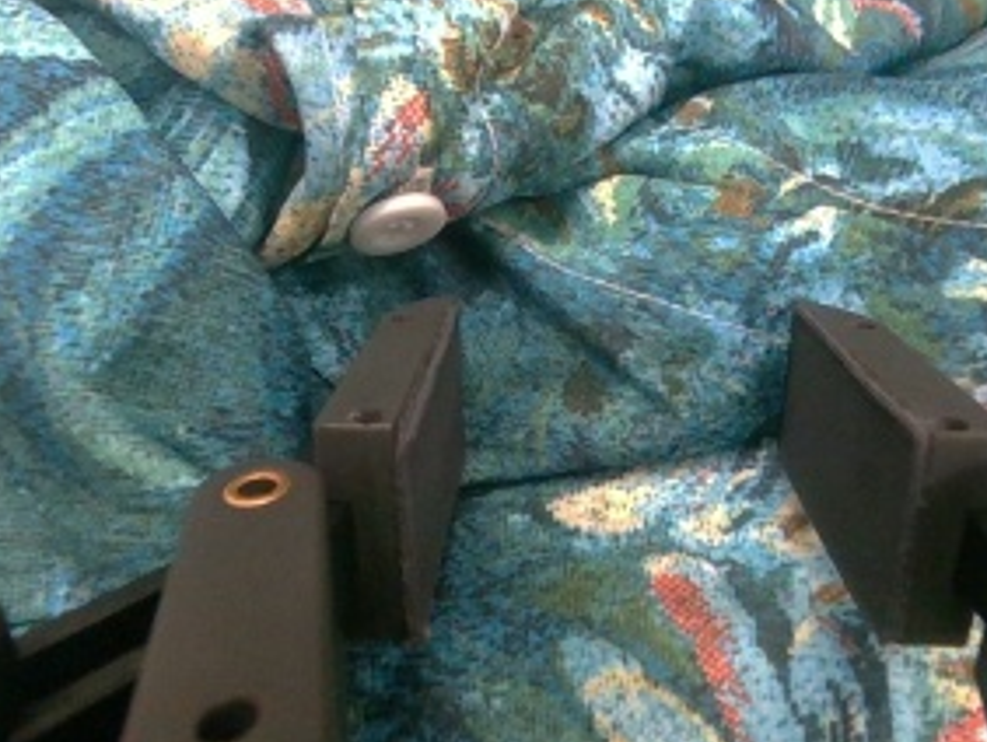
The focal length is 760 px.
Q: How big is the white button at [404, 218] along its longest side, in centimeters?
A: about 1.1 centimetres
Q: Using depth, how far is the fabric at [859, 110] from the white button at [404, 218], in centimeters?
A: about 7.4 centimetres
